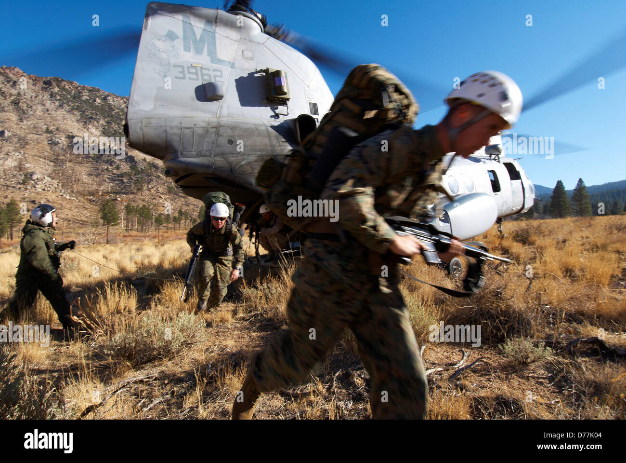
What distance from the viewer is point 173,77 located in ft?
16.0

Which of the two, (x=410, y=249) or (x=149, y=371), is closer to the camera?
(x=410, y=249)

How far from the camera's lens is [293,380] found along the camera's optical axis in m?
1.79

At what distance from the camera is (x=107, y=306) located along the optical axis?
4.71 metres

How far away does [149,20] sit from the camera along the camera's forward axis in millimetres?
4812

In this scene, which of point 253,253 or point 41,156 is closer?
point 253,253

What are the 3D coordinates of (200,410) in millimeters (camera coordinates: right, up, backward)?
(-865, -1373, -2414)

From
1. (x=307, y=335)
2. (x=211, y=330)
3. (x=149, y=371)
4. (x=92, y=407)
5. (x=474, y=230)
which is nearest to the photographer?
(x=307, y=335)

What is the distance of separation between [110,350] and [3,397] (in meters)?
1.54

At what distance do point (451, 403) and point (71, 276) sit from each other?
9245mm

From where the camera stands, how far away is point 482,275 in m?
1.99

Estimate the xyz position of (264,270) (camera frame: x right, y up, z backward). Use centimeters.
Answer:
(-114, -92, -734)

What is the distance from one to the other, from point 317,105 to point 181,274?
15.7 feet

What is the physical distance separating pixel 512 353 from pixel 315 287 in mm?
2426

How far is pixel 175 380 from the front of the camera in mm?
3016

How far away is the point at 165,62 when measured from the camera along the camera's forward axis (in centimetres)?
486

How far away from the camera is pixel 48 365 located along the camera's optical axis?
11.4ft

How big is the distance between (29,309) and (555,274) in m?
8.49

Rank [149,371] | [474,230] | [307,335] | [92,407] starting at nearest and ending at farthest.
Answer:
[307,335] → [92,407] → [149,371] → [474,230]

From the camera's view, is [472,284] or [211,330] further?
[211,330]

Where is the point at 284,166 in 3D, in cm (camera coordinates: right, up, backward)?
(-18, 42, -202)

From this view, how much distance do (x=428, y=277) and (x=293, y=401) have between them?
3.61m

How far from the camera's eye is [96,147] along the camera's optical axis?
201 inches
